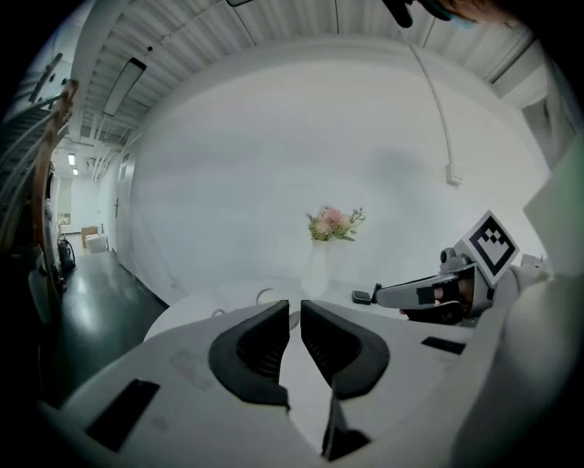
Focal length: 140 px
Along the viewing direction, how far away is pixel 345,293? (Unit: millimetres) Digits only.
490
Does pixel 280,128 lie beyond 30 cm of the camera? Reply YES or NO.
YES.
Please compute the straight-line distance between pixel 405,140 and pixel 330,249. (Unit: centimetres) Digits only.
62.7
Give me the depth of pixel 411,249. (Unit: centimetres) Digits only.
49.8
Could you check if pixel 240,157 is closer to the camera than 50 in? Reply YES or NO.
YES.
